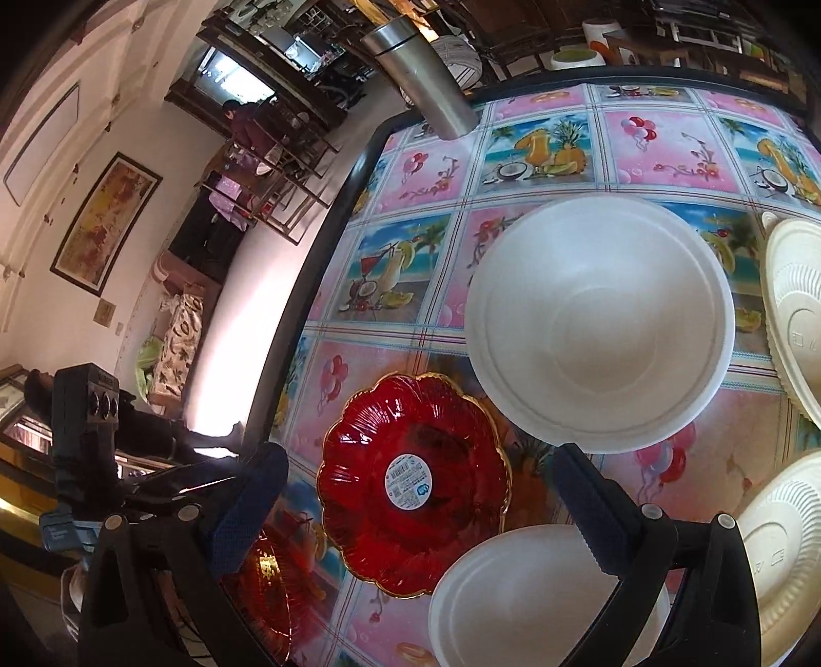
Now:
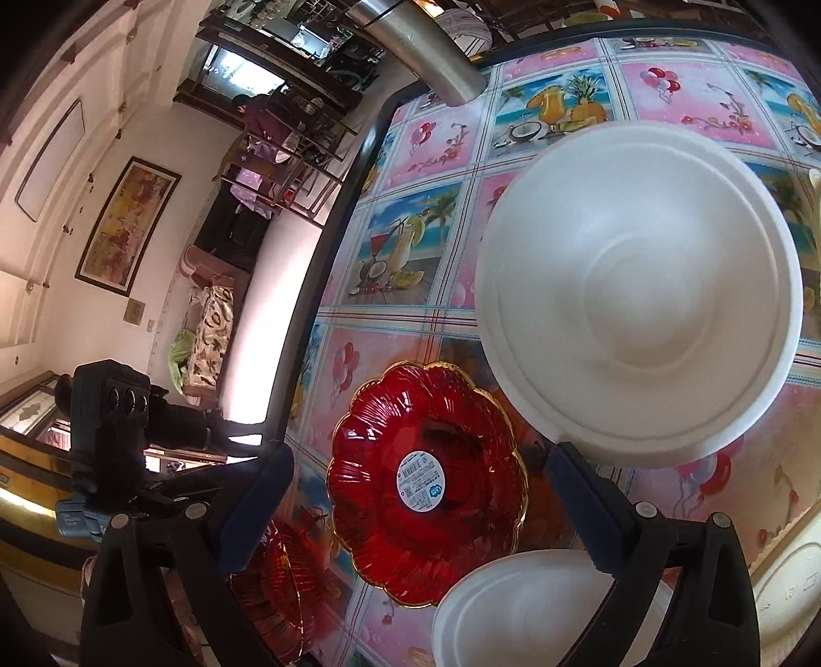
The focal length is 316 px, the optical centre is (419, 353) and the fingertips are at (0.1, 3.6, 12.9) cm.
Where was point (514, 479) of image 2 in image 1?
[498, 476]
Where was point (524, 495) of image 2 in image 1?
[507, 489]
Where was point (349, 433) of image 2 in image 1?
[342, 437]
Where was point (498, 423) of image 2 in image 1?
[484, 426]
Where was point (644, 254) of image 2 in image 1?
[608, 295]
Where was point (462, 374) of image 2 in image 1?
[451, 383]
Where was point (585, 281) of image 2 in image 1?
[560, 314]
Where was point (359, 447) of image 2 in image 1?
[350, 451]
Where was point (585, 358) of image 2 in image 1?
[558, 370]
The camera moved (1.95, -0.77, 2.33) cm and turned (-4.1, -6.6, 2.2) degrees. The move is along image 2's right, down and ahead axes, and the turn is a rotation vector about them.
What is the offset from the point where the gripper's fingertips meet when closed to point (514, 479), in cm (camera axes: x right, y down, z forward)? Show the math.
Match in image 1: (498, 476)
Lens distortion: too large to triangulate
Depth ≈ 13.7 cm
Right of the camera ≈ 4.5 cm
Down from the camera ≈ 6.0 cm
From the fingertips = (right, down, depth) − fingertips = (4.5, 6.0, 13.7) − (0.1, 3.6, 12.9) = (4.4, 2.4, 0.8) cm
Between the fingers? no
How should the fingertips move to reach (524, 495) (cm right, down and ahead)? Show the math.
Match in image 1: (507, 489)
Lens distortion: too large to triangulate
Depth ≈ 13.2 cm
Right of the camera ≈ 4.9 cm
Down from the camera ≈ 6.7 cm
From the fingertips = (right, down, depth) − fingertips = (4.9, 6.7, 13.2) − (0.1, 3.6, 12.9) = (4.8, 3.1, 0.3) cm
Between the fingers? no
